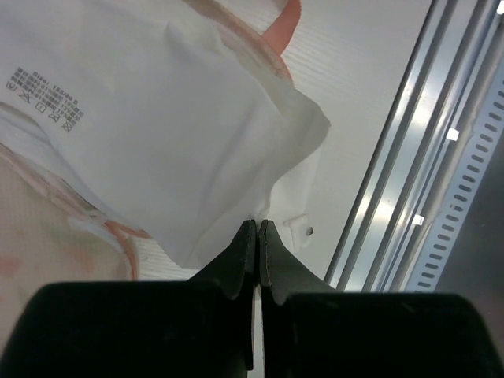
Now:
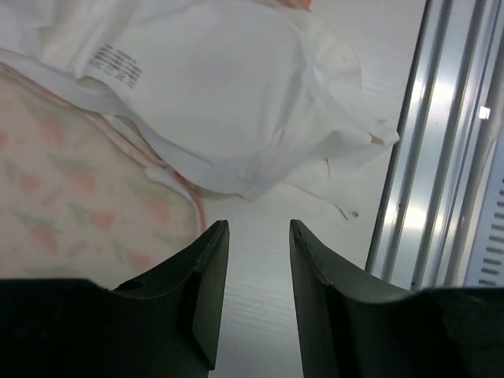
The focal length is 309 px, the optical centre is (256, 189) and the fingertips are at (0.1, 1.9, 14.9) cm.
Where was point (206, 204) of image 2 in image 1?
[138, 251]
